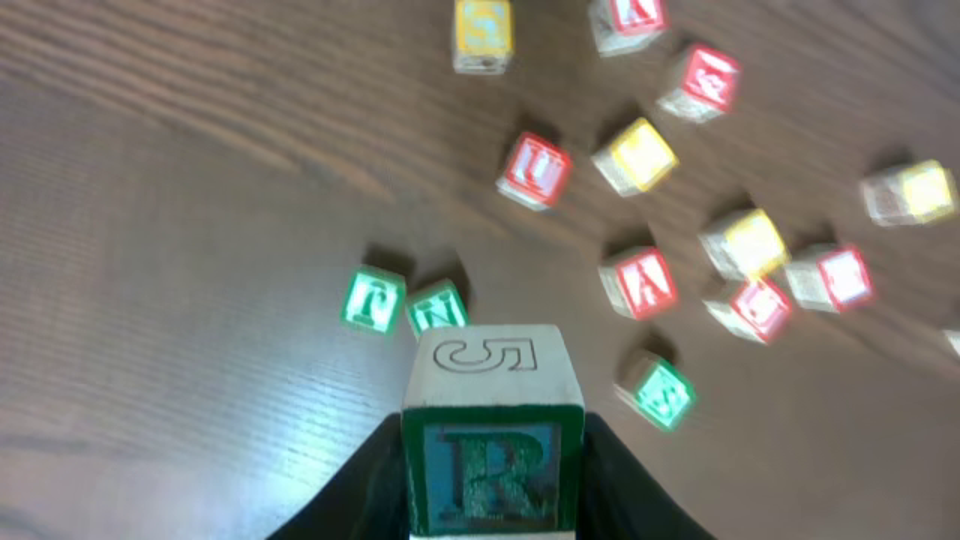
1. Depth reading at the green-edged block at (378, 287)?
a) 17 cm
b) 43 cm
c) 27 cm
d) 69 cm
c)
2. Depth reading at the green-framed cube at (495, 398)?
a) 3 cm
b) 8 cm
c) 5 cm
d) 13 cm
b)
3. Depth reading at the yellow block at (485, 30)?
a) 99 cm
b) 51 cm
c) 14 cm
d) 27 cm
d)
